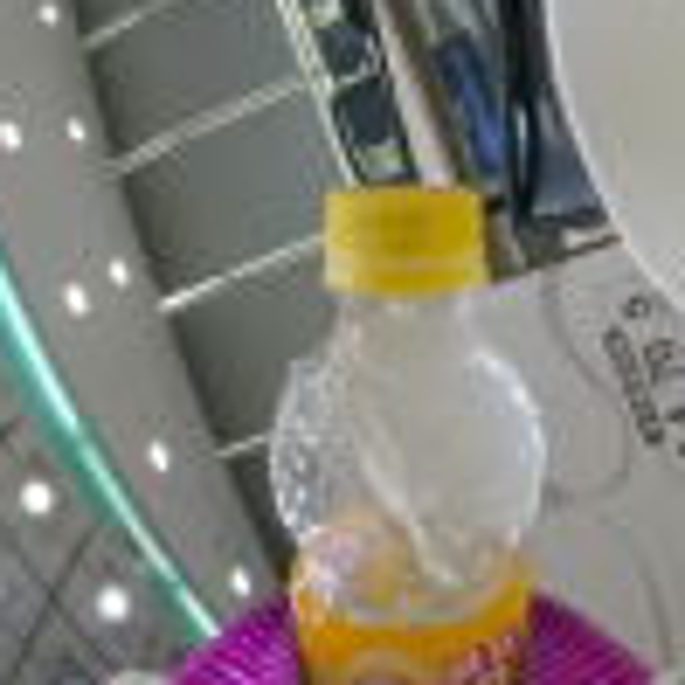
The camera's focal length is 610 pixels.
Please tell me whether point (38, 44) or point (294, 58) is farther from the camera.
Point (294, 58).
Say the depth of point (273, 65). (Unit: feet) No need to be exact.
16 feet.
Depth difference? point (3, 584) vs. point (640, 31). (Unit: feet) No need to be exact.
7 feet.
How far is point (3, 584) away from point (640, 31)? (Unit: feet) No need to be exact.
10 feet.
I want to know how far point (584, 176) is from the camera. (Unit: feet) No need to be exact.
1 foot.
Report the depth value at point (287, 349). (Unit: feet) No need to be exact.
17 feet.
